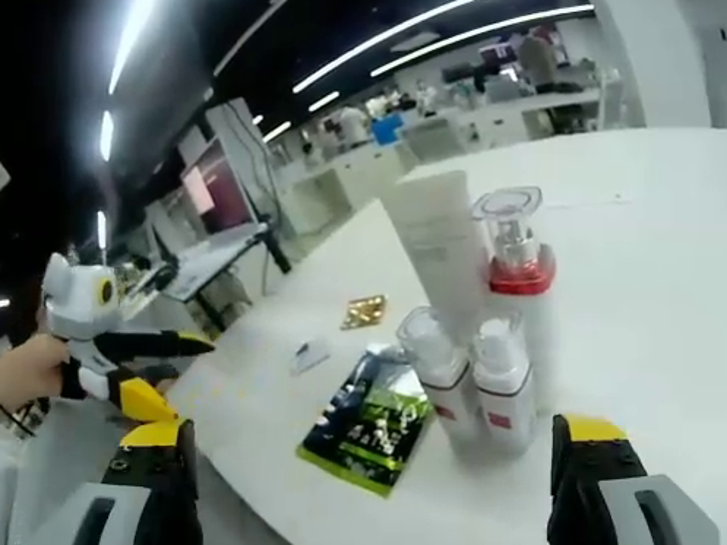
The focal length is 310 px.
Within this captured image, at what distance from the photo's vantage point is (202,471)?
287mm

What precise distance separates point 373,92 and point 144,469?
17.653 ft

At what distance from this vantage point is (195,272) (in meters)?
0.681

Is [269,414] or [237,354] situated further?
[237,354]

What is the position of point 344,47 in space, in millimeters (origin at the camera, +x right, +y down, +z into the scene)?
(-307, -3383, 3754)

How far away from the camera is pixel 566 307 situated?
274 mm

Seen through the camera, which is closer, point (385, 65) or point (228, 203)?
point (228, 203)

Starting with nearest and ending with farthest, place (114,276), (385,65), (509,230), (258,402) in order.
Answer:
1. (509,230)
2. (114,276)
3. (258,402)
4. (385,65)

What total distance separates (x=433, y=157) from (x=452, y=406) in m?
2.088

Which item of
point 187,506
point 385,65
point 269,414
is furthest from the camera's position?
point 385,65

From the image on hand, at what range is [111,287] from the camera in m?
0.237

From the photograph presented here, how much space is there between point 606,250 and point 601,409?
0.761 ft

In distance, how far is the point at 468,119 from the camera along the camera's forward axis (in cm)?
211.9

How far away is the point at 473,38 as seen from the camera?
11.463 ft

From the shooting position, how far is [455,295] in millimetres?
193

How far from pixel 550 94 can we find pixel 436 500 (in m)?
3.400

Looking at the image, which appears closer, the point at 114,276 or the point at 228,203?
the point at 114,276

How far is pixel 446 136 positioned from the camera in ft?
6.195

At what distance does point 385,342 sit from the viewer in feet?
1.203

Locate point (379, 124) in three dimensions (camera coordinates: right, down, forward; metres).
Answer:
(0.144, -1.404, 2.709)

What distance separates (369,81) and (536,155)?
4.619 meters

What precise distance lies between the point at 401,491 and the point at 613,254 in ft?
1.169

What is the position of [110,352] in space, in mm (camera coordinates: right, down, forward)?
(-260, 78, 231)
